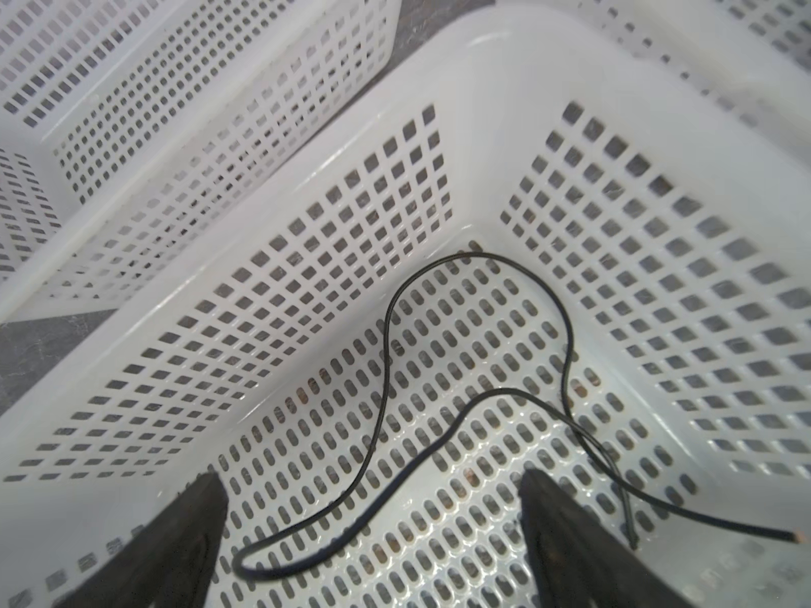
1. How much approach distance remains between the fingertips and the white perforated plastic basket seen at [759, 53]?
2.7 in.
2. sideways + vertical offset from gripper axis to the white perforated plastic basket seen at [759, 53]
Right 5.1 in; up 4.1 in.
